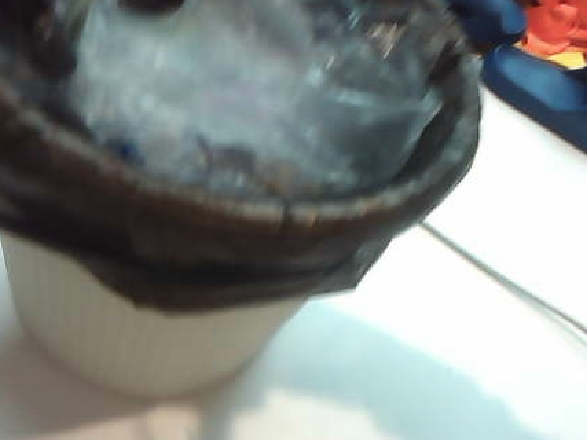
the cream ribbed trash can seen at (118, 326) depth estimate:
33.1 centimeters.
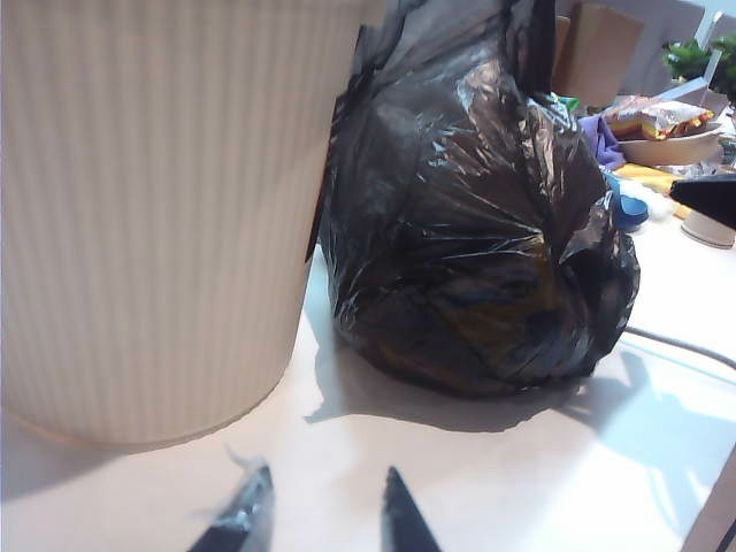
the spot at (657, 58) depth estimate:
170.8 centimeters.
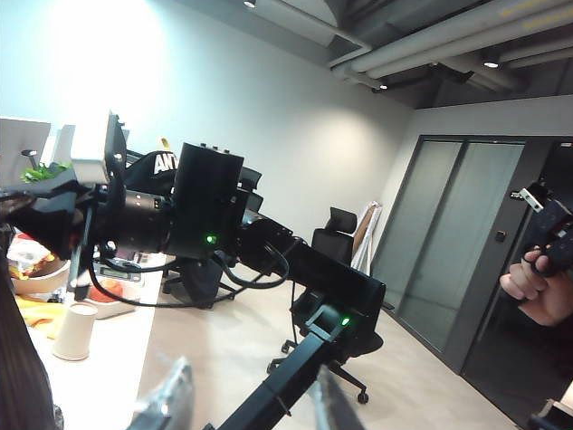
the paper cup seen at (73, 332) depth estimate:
83.0 centimeters.
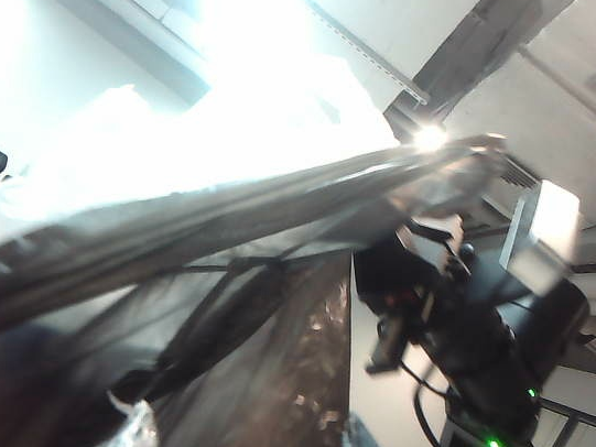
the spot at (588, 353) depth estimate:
415.5 centimeters.
